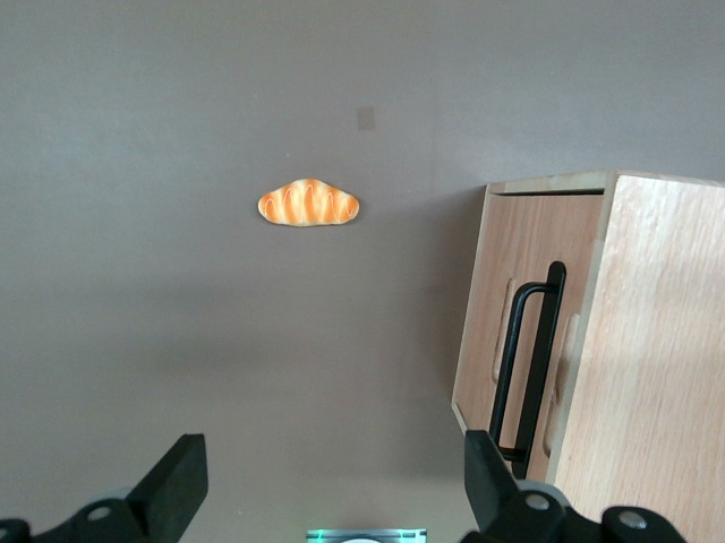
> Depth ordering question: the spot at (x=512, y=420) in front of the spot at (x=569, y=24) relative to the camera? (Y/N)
Y
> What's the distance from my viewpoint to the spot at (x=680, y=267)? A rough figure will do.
Approximately 31 centimeters
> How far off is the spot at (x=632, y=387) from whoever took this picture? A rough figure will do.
Approximately 32 centimeters
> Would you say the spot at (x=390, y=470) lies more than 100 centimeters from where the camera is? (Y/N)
N
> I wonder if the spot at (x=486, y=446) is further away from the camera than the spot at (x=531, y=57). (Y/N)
N
